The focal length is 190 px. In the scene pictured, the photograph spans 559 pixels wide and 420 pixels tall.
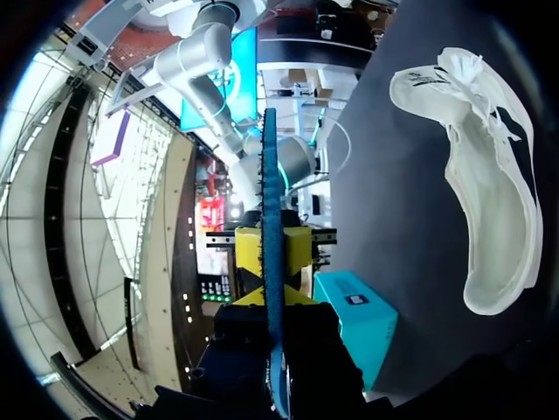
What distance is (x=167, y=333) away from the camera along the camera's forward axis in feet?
13.885

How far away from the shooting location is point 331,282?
55.5cm

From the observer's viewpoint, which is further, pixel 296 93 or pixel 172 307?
pixel 172 307

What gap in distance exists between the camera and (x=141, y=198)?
173.93 inches

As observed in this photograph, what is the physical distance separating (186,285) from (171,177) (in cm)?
370.2

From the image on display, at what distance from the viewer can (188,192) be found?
19.041ft

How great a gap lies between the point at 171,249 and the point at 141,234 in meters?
1.121

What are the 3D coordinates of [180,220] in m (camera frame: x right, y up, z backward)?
(-3.208, -0.177, -5.512)

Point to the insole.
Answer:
(269, 175)

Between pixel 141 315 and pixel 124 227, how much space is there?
2.757m

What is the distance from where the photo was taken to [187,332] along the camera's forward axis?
5.144 metres

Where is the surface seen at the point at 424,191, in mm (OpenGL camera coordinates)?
(263, 42, -251)

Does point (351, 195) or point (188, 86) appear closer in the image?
point (188, 86)

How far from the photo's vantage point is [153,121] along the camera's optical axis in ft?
13.009

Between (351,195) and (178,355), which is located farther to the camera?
(178,355)

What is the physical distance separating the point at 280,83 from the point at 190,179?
177.21 inches

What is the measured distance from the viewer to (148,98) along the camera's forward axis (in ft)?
10.501

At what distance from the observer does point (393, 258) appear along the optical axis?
0.359 m
